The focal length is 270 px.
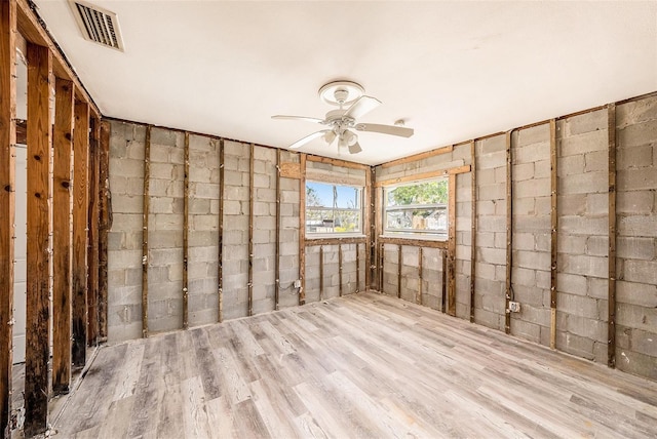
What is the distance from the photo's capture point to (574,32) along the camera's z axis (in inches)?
62.2

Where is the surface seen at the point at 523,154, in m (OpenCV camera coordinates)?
(2.36, -0.79, 3.21)

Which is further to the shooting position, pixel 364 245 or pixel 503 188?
pixel 364 245

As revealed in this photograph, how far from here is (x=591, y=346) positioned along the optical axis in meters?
2.68

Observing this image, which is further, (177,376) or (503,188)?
(503,188)

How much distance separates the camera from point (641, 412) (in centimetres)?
197

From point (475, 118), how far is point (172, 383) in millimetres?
3960

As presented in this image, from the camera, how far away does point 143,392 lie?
7.13 ft

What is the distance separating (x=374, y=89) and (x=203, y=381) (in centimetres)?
294

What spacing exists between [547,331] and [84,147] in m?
5.10

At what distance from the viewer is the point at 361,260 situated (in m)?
5.22

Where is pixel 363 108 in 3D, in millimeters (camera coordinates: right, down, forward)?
(276, -868, 2066)

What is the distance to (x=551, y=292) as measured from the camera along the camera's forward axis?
2957 millimetres

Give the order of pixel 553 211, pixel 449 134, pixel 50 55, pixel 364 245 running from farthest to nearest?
pixel 364 245 > pixel 449 134 > pixel 553 211 > pixel 50 55

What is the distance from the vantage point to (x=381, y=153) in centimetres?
443

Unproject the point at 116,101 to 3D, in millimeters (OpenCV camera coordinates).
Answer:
(-2086, -1167, 2607)

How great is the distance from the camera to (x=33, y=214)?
1.68 metres

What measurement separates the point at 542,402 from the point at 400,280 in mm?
2748

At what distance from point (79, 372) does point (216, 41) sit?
304 cm

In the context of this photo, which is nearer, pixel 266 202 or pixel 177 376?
pixel 177 376

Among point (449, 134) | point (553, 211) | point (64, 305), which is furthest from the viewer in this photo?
point (449, 134)

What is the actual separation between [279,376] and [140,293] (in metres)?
2.07

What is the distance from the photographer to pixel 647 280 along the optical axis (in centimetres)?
239
